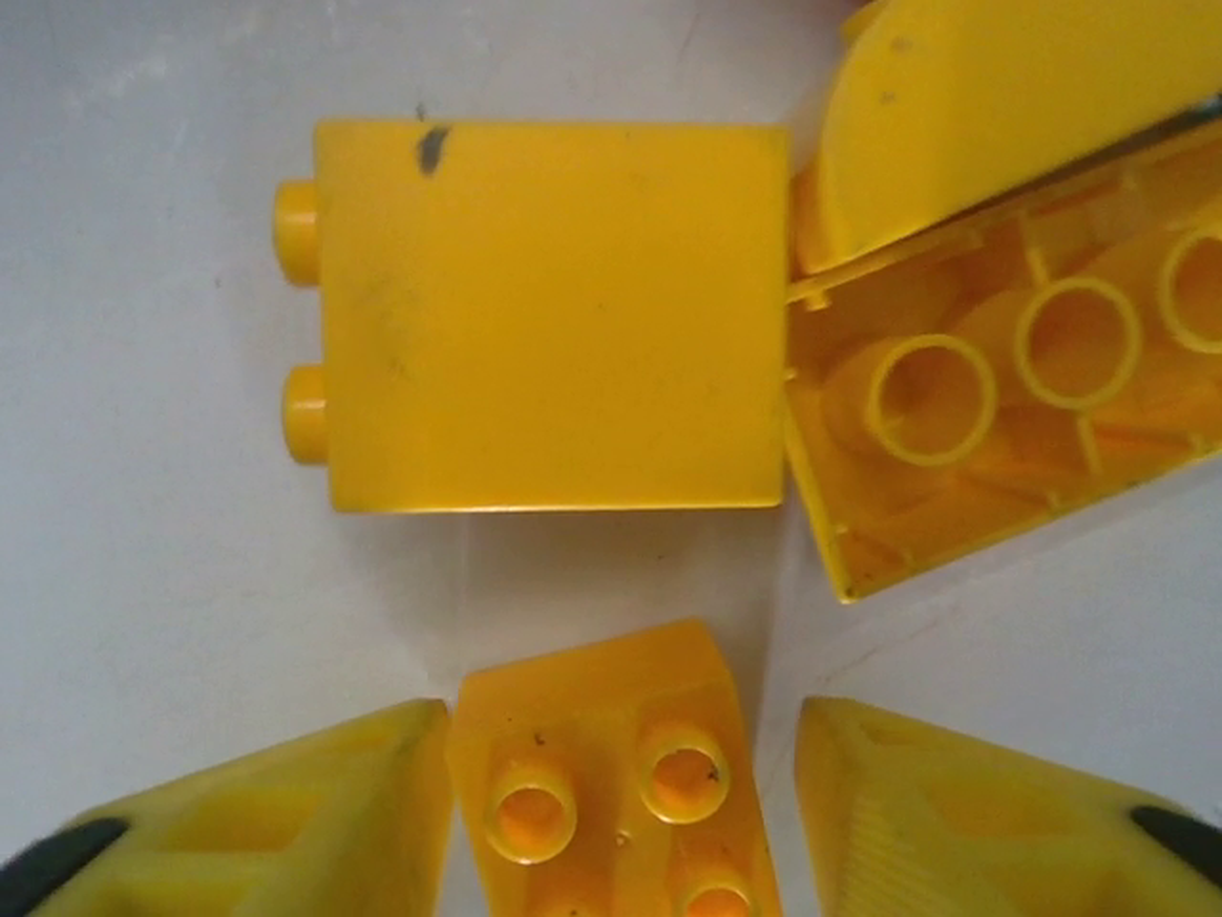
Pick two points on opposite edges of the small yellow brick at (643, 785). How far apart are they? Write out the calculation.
Actual size ≈ 3.2 cm
Edges: (464, 820), (751, 765)
Apparent size = √((751 - 464)² + (820 - 765)²) = 292 px
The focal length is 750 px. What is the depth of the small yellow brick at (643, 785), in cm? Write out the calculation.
Distance from the camera = focal length · actual size / apparent size = 750 · 3.2 / 292 = 8.2 cm
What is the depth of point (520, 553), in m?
0.096
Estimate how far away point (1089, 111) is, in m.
0.064
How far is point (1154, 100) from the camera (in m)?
0.064
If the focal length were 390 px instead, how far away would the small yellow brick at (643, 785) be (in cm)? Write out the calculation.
Distance from the camera = focal length · actual size / apparent size = 390 · 3.2 / 292 = 4.3 cm
